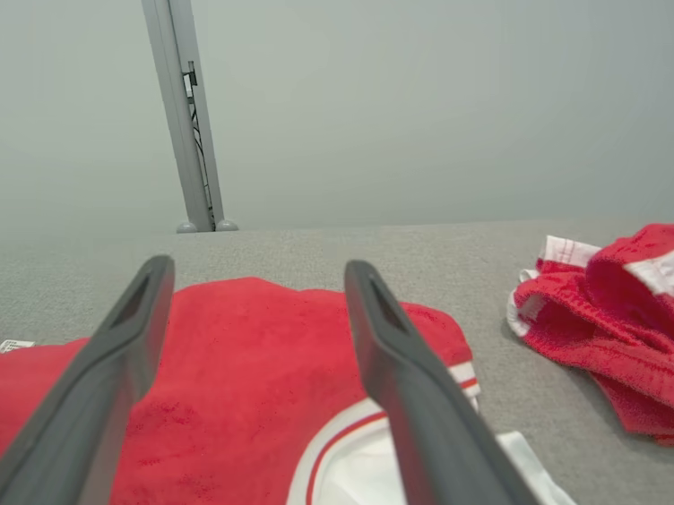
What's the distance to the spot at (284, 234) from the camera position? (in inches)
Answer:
16.6
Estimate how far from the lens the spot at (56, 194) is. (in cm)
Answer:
68.1
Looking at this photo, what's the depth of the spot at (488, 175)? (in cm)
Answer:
69.5
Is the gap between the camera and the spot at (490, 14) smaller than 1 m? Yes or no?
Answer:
Yes.
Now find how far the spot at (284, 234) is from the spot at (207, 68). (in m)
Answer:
0.331
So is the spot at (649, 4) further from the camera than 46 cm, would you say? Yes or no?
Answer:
Yes.
